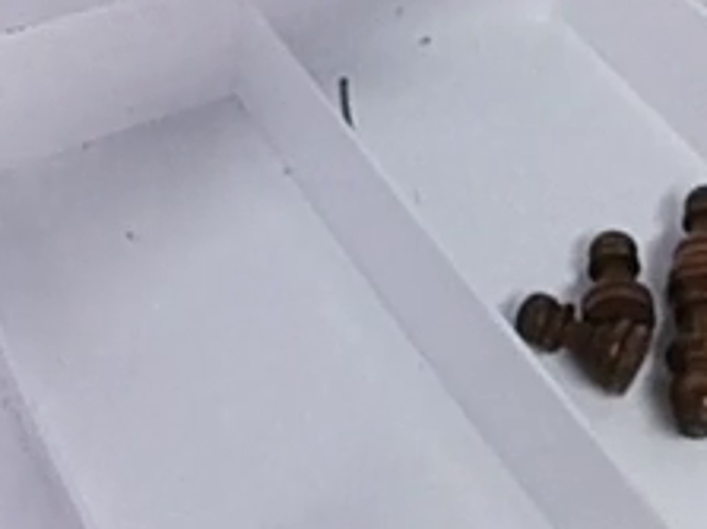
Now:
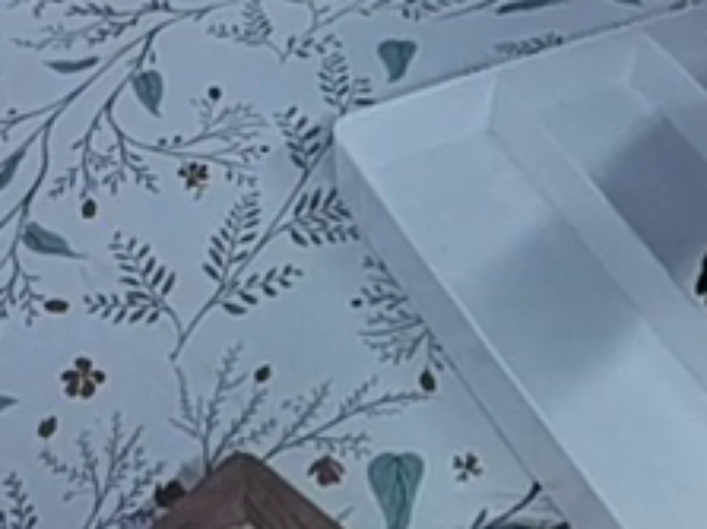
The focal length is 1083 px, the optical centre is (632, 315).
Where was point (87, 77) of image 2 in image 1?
out of view
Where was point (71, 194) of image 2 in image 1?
out of view
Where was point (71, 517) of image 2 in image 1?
out of view
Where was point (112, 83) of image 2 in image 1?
out of view
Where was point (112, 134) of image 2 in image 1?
out of view
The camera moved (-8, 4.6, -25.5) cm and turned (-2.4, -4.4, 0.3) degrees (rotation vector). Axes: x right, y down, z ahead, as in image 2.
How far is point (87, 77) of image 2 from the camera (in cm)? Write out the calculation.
Match in image 1: out of view, so can't triangulate
Estimated depth: about 44.9 cm
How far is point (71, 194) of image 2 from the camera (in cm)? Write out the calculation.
Match in image 1: out of view, so can't triangulate
Estimated depth: about 40.9 cm
